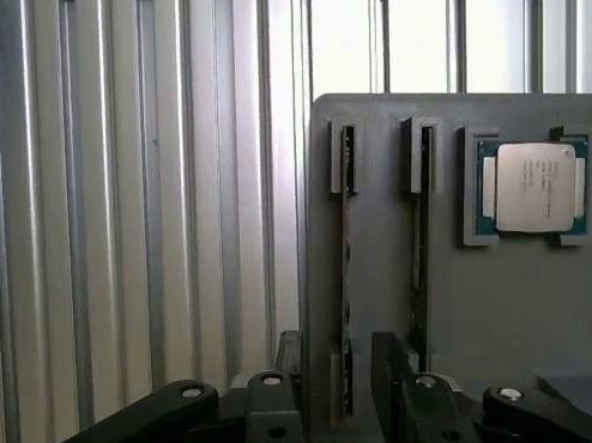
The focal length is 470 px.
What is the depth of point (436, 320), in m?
0.238
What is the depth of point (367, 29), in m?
0.240
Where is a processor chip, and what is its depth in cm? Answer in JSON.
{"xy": [536, 173], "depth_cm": 22.1}
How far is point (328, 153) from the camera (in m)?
0.237
